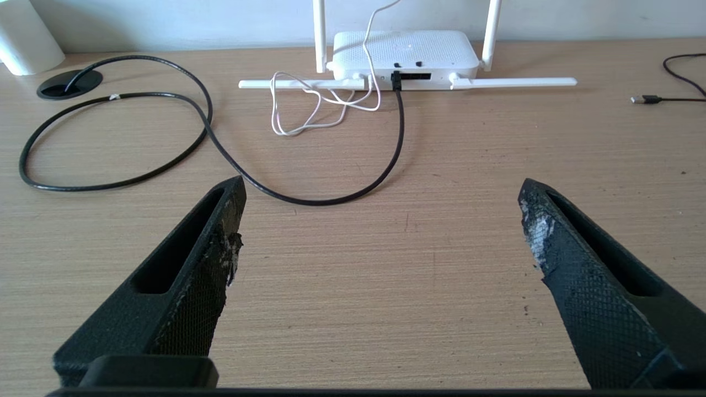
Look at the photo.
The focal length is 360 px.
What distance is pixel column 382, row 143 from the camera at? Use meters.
0.425 m
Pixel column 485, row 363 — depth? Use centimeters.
26.4 cm
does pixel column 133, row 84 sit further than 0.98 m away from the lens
no
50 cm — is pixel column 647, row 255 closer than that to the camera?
yes
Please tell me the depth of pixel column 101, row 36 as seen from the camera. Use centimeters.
59.2 cm
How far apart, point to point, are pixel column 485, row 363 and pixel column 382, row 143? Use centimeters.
25.7 cm
